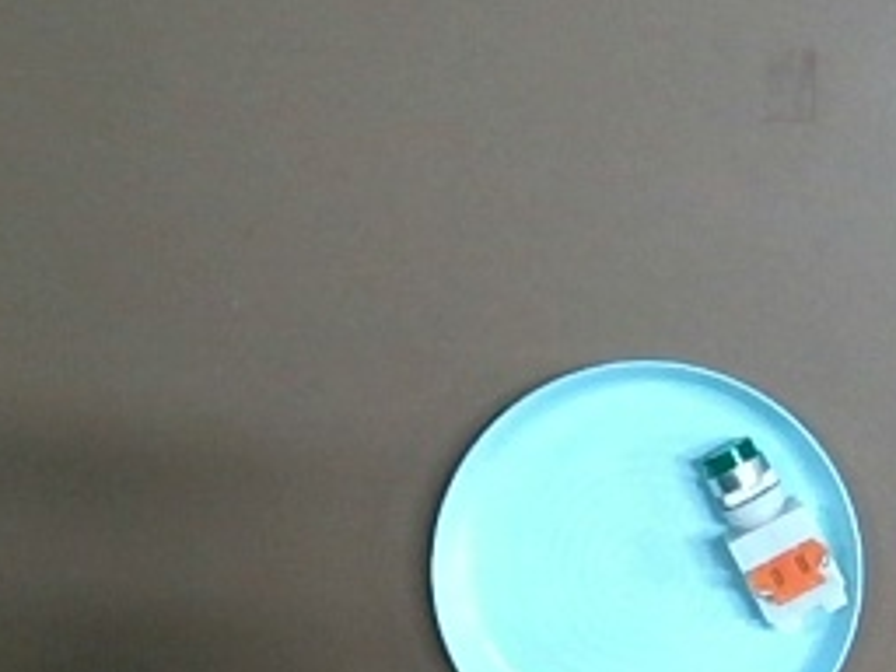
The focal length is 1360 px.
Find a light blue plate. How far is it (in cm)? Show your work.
Position in the image: (607, 631)
Opposite edges: (432, 572), (862, 572)
Size in the image = 862 - 432 = 430 px
Actual size ≈ 18.5 cm
Depth = focal length · actual size / size in the image = 1360 · 18.5 / 430 = 58.5 cm
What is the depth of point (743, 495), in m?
0.565
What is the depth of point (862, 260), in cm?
57.3
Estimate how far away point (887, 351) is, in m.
0.578
